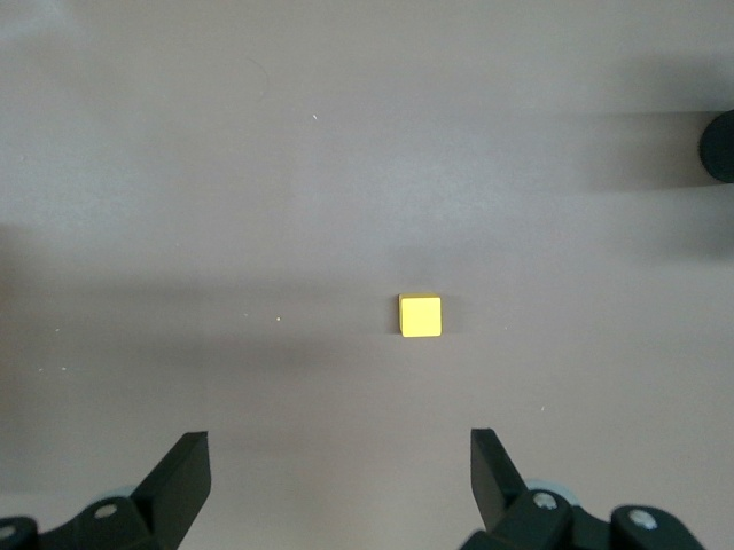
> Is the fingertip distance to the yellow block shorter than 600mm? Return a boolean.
true
